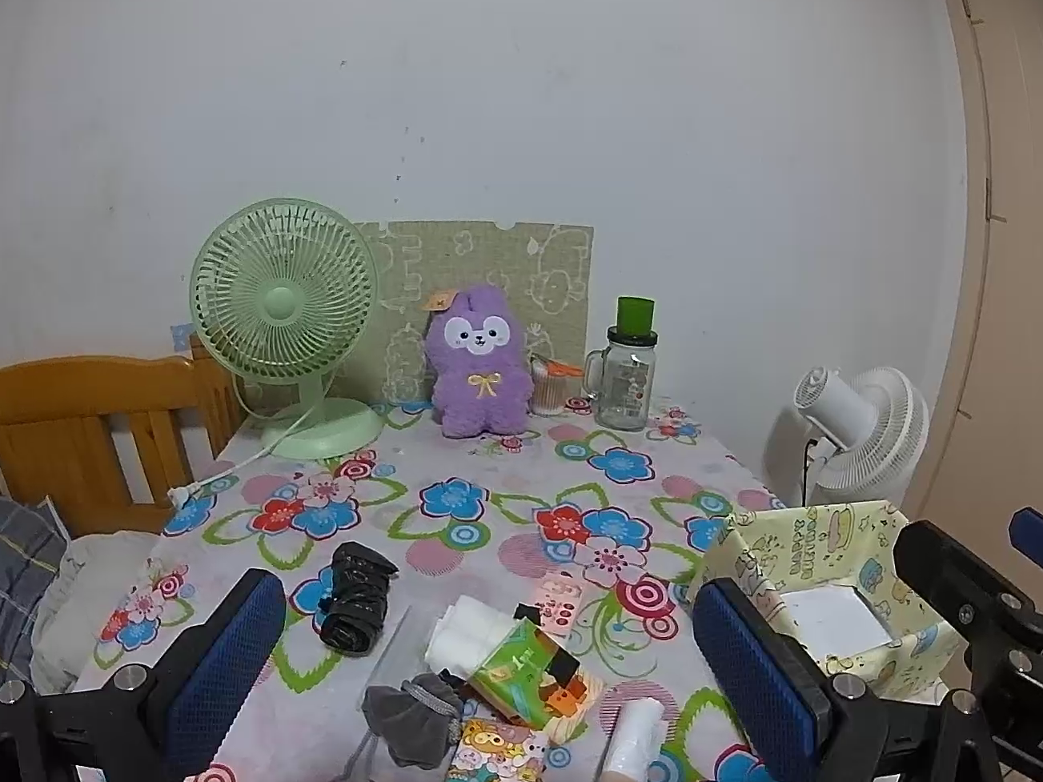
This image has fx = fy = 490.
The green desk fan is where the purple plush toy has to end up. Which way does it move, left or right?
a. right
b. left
b. left
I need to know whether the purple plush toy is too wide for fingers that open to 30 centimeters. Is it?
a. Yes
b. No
b. No
